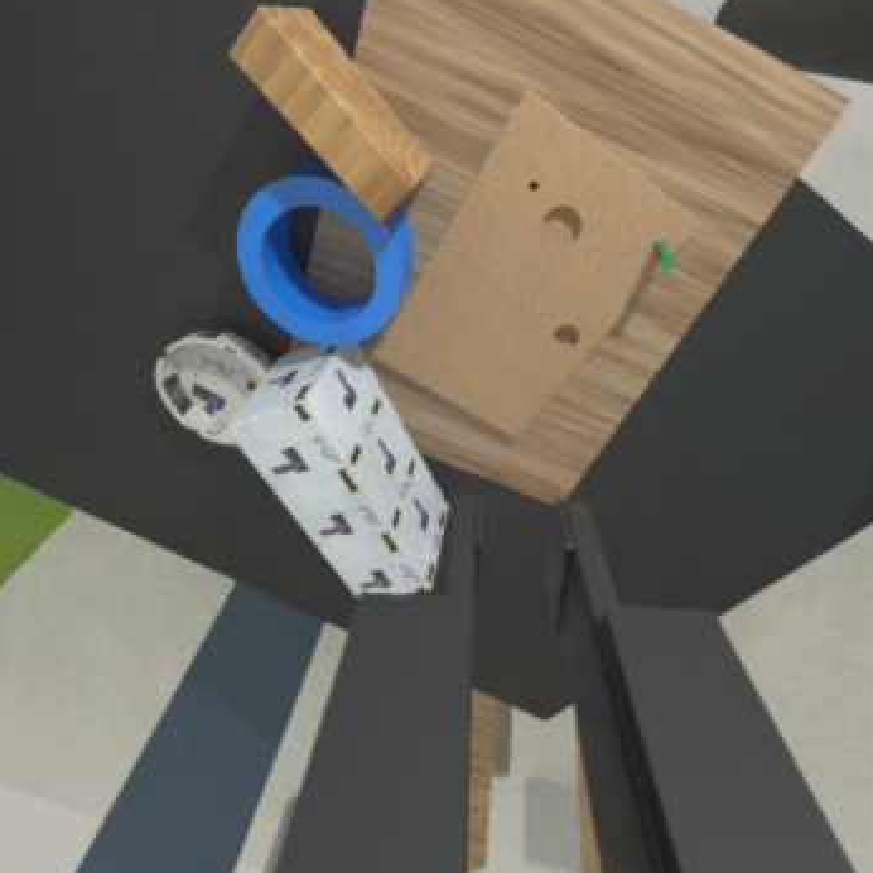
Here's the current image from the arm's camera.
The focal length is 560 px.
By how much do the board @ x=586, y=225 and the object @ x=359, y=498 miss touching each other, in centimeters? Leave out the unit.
1
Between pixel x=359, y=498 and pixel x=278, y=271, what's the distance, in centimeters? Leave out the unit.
17
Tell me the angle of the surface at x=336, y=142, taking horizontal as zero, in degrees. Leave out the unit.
0
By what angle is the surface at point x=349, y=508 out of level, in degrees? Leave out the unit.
0
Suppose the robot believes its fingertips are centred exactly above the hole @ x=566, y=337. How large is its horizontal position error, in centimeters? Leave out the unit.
10
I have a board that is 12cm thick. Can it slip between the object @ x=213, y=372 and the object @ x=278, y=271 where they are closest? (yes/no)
No
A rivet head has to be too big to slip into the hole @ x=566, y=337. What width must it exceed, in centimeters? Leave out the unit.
2
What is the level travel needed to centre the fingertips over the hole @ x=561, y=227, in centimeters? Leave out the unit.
3
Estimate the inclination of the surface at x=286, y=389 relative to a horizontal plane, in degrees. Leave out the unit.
90
